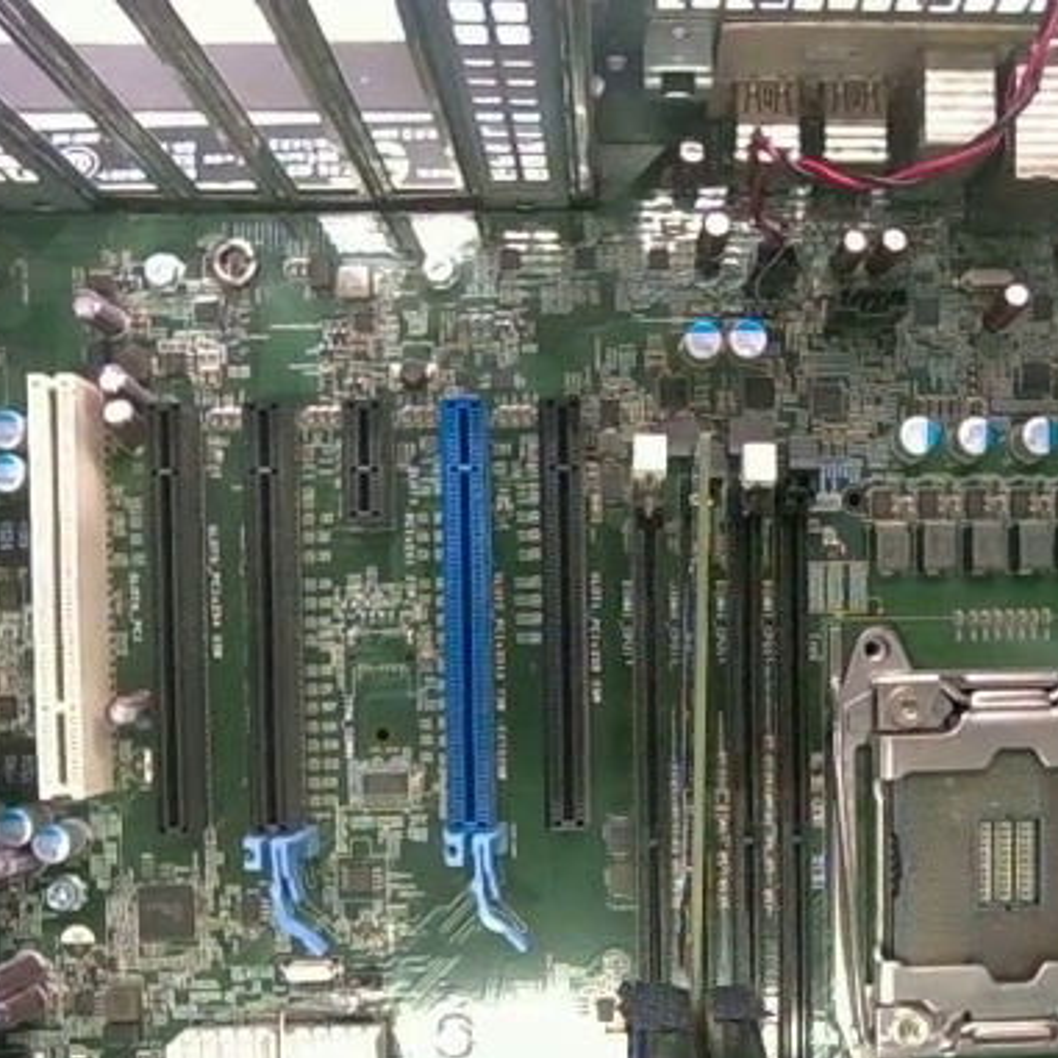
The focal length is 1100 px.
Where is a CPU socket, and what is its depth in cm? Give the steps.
Position in the image: (1017, 917)
Edges: (1008, 674), (1021, 1051)
Apparent size = sqrt((1021 - 1008)**2 + (1051 - 674)**2) = 377 px
Actual size ~ 8.3 cm
Depth = focal length * actual size / apparent size = 1100 * 8.3 / 377 = 24.2 cm
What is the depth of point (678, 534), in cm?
23.6
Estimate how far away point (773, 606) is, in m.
0.237
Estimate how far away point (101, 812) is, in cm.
23.5
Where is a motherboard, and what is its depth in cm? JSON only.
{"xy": [523, 617], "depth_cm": 23.7}
